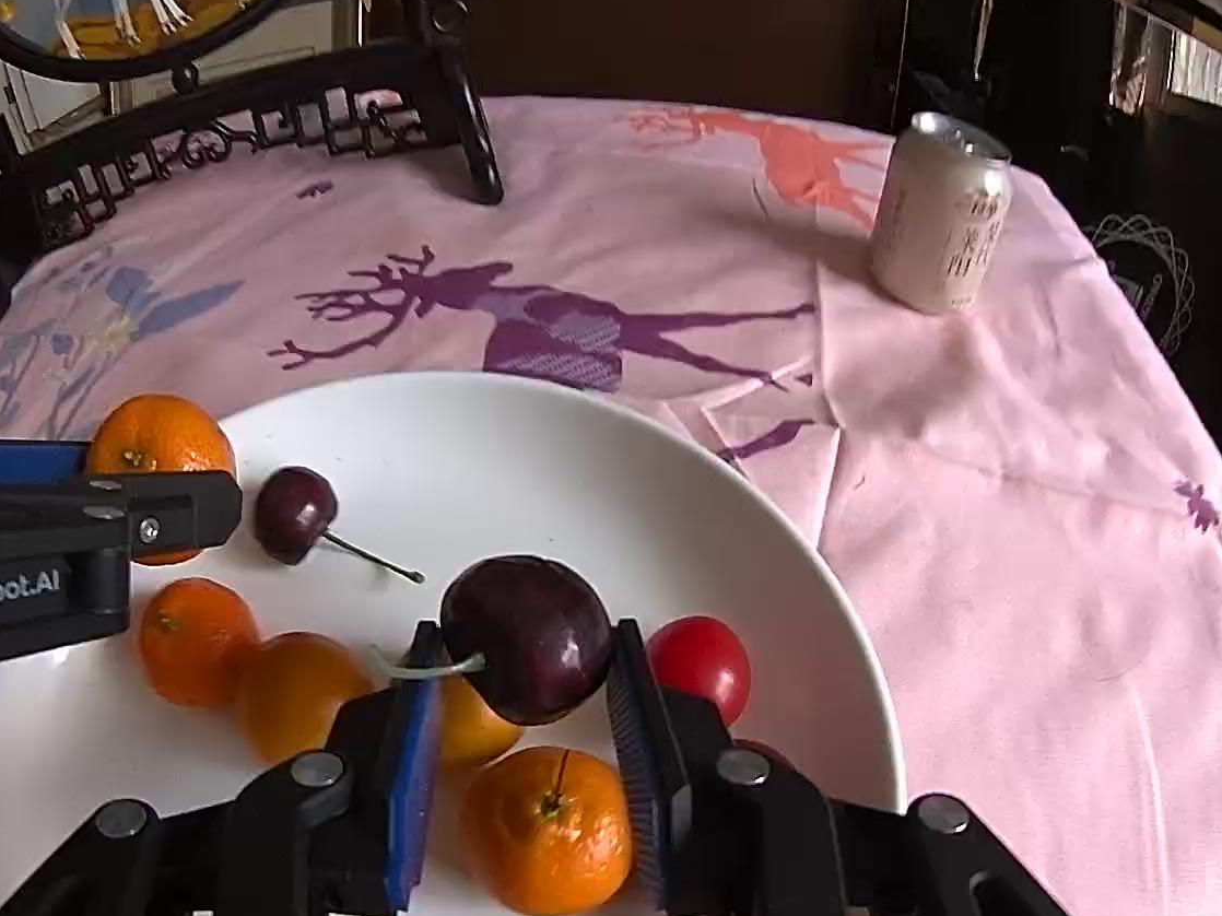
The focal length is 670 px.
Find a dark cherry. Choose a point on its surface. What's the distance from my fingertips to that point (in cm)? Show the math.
Where the fingertips would meet: pixel (537, 657), depth: about 12.9 cm
Dark cherry: pixel (526, 614), depth: about 10.7 cm
Forward = object depth - fingertip depth = 10.7 - 12.9 = -2.2 cm
Right of the fingertips: about -0.2 cm
Down from the fingertips: about -1.4 cm
Distance = sqrt(forward^2 + right^2 + down^2) = sqrt((-2.2)^2 + (-0.2)^2 + (-1.4)^2) = 2.6 cm
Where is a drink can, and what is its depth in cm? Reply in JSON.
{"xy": [944, 199], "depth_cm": 24.6}
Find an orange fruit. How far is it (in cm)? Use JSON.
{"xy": [543, 817], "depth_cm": 12.3}
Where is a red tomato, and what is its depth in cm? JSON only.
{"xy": [695, 654], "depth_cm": 15.4}
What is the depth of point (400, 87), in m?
0.382
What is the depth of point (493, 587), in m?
0.111
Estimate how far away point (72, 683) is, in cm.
17.0
